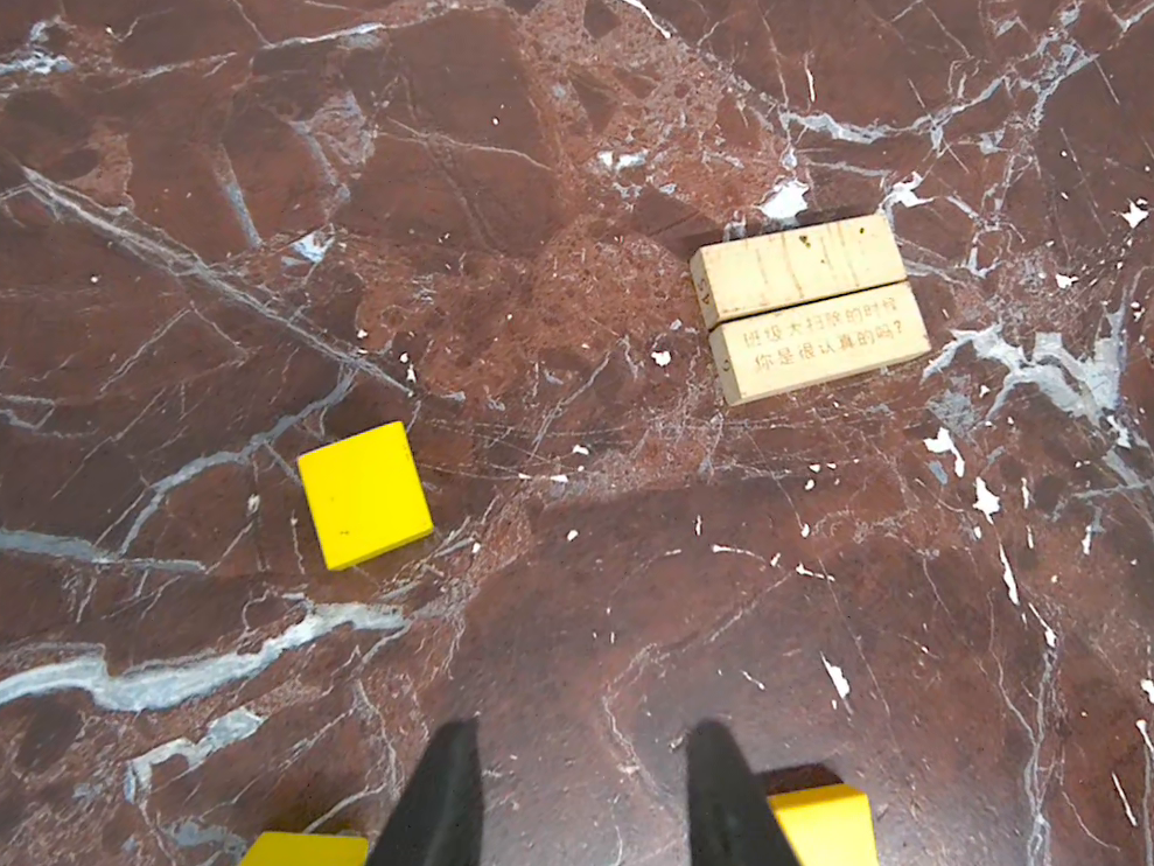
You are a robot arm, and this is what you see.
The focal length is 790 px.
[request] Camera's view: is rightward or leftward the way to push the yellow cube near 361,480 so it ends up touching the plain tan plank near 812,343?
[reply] rightward
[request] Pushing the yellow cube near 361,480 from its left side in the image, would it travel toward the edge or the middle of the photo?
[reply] the middle
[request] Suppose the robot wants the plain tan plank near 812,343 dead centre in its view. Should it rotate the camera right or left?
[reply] right
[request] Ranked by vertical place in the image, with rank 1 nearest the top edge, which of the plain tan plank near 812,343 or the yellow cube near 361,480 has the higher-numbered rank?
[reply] the yellow cube
